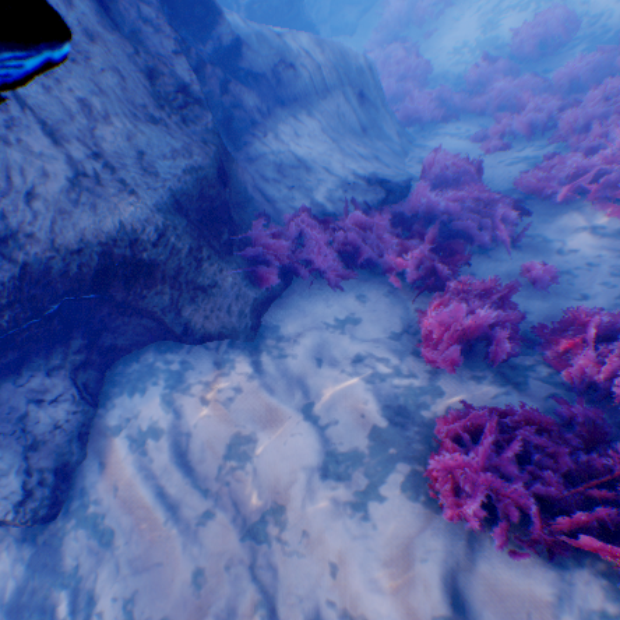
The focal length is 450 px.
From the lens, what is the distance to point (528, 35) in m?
11.6

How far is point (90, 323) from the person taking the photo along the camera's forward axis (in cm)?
526

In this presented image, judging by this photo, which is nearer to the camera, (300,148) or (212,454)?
(212,454)

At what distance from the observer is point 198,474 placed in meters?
4.33

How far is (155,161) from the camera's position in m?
4.49

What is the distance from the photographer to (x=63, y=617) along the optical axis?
12.6 feet

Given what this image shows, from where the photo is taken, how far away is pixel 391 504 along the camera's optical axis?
3.53 m

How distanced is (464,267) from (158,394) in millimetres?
4195

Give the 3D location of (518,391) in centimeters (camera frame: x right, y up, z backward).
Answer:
(193, -78, -415)

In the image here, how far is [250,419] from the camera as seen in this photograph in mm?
4564

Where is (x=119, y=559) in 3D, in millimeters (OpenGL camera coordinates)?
(-1857, -2430, -4037)

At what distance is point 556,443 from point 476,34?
13241 mm

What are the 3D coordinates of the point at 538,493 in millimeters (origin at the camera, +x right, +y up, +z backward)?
(1572, -1275, -3009)

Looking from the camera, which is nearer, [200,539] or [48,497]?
[200,539]

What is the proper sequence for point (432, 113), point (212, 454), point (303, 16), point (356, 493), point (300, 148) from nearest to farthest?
1. point (356, 493)
2. point (212, 454)
3. point (300, 148)
4. point (432, 113)
5. point (303, 16)

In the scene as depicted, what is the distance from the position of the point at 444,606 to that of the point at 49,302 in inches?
181

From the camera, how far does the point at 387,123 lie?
933 cm

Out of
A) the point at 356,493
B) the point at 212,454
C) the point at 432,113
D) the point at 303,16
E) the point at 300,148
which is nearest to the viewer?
the point at 356,493

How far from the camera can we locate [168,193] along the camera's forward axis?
177 inches

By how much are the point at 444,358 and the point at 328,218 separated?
3009 millimetres

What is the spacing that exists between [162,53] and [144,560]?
5.55 meters

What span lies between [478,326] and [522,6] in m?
12.1

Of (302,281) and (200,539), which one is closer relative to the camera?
(200,539)
